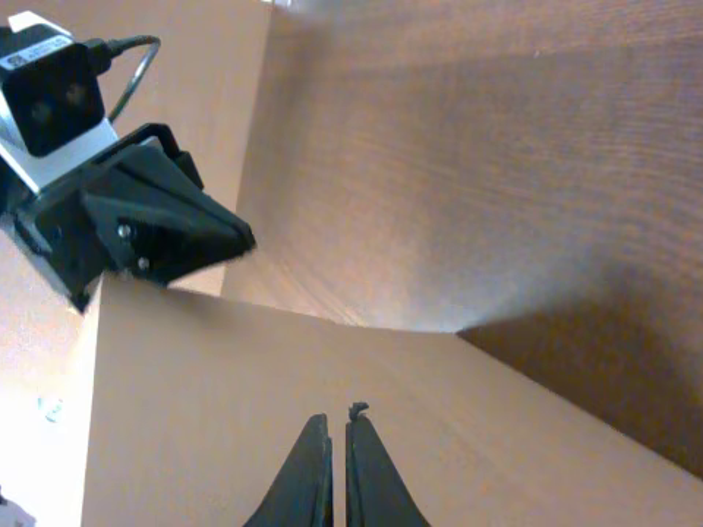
Q1. So which is further, the spot at pixel [415, 258] or the spot at pixel [693, 229]? Answer in a sentence.
A1. The spot at pixel [415, 258] is the more distant one.

